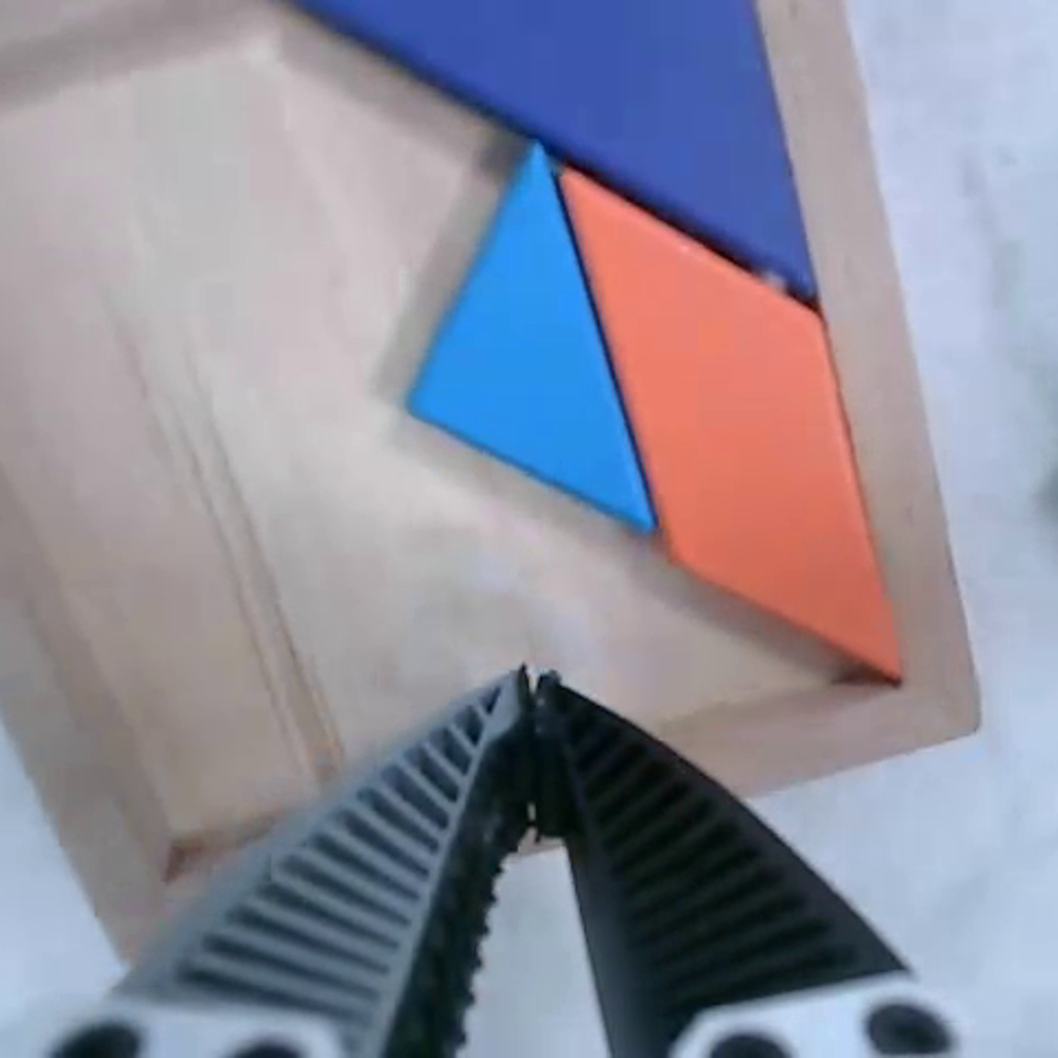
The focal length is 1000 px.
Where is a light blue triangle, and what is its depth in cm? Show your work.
Position in the image: (534, 353)
Edges: (412, 391), (600, 336)
Span in the image = sqrt((600 - 412)**2 + (391 - 336)**2) = 196 px
Real span ~ 2.2 cm
Distance from the camera = focal length * real span / span in the image = 1000 * 2.2 / 196 = 11.2 cm
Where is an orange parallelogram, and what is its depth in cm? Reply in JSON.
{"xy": [754, 430], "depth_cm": 11.3}
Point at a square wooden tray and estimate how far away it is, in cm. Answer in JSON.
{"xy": [887, 474], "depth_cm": 11.6}
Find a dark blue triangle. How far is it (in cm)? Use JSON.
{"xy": [611, 89], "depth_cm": 10.3}
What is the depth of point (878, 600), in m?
0.120
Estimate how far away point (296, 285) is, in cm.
11.1
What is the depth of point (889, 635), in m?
0.122
